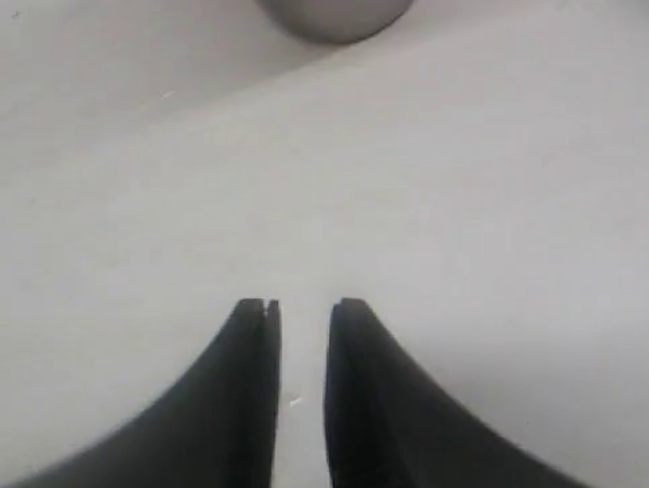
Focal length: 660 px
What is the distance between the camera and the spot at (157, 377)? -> 0.214 metres.
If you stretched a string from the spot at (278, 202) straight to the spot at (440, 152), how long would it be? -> About 0.055 metres.
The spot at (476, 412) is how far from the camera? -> 0.187 metres.
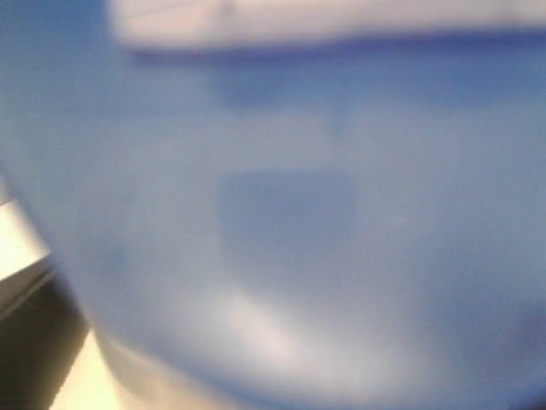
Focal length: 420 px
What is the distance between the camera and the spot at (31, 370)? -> 0.093 metres.
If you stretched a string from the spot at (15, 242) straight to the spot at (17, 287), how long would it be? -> About 0.254 metres.
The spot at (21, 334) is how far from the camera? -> 0.089 metres.
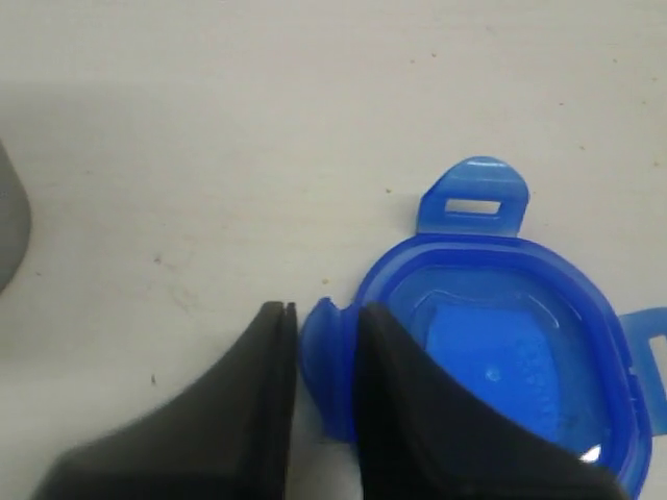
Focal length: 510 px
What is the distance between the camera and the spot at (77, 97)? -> 0.167 metres.
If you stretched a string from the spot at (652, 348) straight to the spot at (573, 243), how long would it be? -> About 0.039 metres.
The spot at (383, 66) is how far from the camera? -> 0.198 metres.
